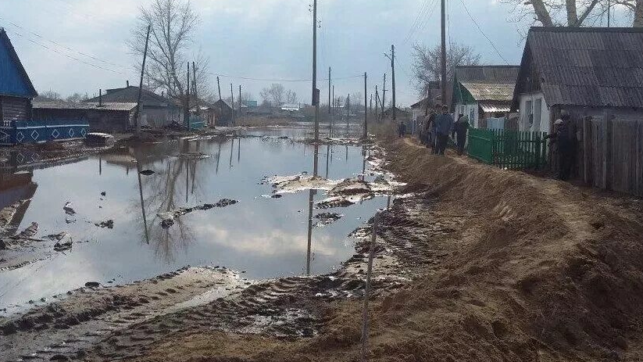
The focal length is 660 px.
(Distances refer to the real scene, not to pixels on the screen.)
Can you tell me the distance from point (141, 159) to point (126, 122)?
2631 cm

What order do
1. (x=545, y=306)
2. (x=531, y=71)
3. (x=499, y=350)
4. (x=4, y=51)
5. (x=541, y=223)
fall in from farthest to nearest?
(x=4, y=51), (x=531, y=71), (x=541, y=223), (x=545, y=306), (x=499, y=350)

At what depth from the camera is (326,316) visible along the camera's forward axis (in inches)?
271

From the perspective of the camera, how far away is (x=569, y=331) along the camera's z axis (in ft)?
19.6

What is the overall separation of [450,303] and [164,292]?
3621 mm

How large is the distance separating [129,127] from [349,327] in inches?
2064

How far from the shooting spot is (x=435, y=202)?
625 inches

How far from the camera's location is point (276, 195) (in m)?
17.8

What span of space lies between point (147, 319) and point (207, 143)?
39.3 meters

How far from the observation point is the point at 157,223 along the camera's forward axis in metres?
12.9

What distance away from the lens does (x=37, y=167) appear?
23.9 meters

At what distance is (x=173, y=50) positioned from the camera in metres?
72.5

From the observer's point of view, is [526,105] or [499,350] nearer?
[499,350]

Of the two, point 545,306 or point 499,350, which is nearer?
point 499,350

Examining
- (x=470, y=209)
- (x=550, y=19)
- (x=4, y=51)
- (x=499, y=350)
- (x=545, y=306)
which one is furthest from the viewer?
(x=4, y=51)

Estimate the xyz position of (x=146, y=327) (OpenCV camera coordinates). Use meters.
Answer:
(-1.71, 1.43, 6.37)

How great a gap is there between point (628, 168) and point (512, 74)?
24630mm

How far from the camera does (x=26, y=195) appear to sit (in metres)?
16.0

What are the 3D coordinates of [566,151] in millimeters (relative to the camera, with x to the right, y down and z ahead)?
(5984, -728, 16274)

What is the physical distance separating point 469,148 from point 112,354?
68.0 feet

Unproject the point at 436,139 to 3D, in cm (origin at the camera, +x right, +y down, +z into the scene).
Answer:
(404, -146, 2326)

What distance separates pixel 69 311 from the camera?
6815 millimetres

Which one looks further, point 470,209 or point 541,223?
point 470,209
